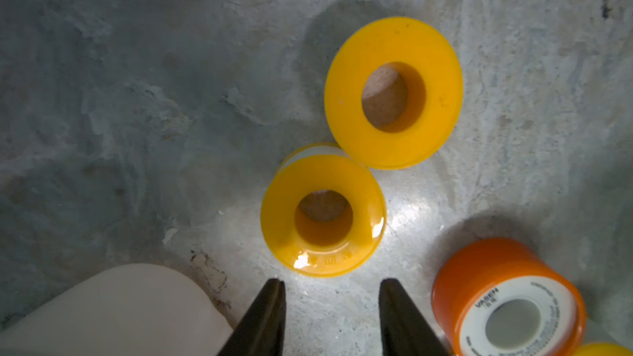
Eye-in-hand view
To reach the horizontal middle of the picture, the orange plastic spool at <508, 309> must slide left.
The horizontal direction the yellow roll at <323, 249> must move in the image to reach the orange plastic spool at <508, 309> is right.
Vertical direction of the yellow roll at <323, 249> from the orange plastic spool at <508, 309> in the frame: up
